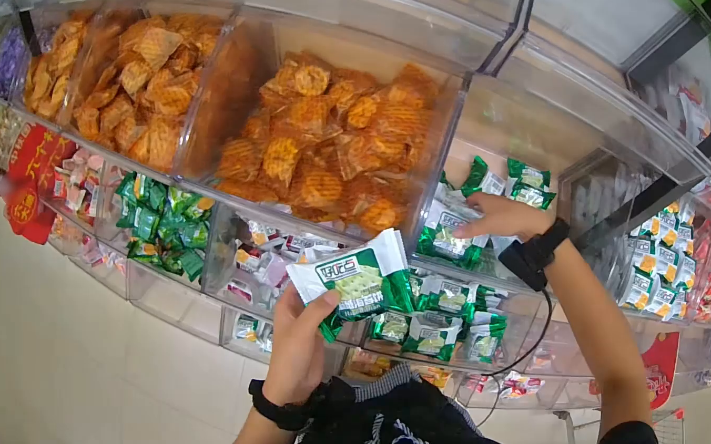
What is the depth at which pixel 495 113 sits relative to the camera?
538 millimetres

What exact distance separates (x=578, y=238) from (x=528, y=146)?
203 millimetres

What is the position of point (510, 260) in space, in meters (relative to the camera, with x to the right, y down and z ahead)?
(0.190, 0.049, 0.367)

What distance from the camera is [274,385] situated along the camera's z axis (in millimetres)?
265

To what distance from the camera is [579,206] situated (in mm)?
518

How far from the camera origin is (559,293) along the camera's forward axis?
0.977 ft

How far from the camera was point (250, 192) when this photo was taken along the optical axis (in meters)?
0.375

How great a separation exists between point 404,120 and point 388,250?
21.9 centimetres

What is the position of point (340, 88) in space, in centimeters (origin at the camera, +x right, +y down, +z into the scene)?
(-2.9, -20.8, 47.8)

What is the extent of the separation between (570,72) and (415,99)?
287 millimetres

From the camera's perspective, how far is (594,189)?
1.564 ft

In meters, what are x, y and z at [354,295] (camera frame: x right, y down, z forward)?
(-0.002, 0.063, 0.276)

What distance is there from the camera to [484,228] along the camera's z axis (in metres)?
0.365

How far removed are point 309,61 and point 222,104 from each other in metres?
0.149

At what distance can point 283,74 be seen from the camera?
466 millimetres

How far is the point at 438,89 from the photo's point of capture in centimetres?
44.0
